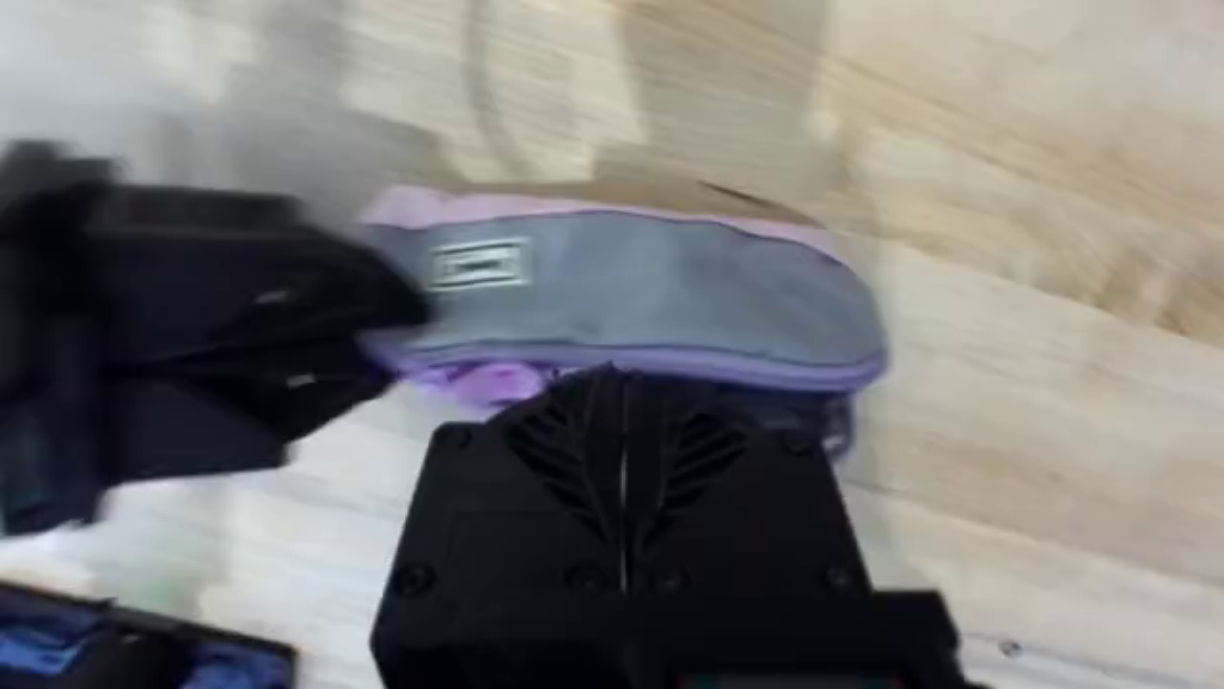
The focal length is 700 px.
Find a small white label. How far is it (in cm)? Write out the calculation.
Location: (482, 265)
Edge pixels: (433, 269), (525, 260)
Apparent span = √((525 - 433)² + (269 - 260)²) = 92 px
Actual span ≈ 3.8 cm
Distance from the camera = focal length · actual span / apparent span = 700 · 3.8 / 92 = 28.9 cm
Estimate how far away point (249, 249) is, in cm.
20.5
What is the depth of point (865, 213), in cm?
31.4
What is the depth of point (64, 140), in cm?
31.9
